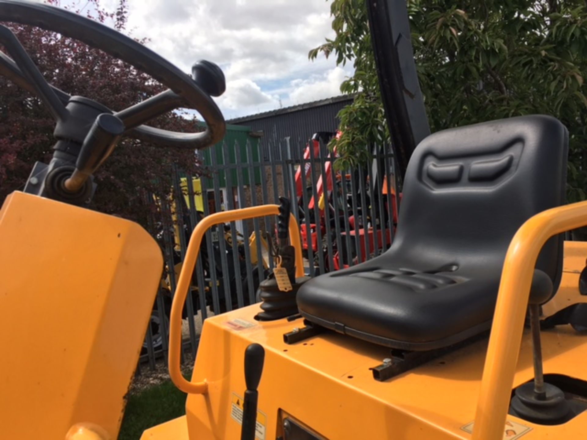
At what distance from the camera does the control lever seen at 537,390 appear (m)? Around 1.216m.
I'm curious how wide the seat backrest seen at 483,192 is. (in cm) Probably around 42.8cm.
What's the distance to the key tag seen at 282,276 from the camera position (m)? Close to 1.723m.
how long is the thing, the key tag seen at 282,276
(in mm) About 81mm.
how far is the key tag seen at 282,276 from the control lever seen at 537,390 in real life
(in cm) I get 66.8cm.
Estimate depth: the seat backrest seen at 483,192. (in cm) Approximately 160.5cm.
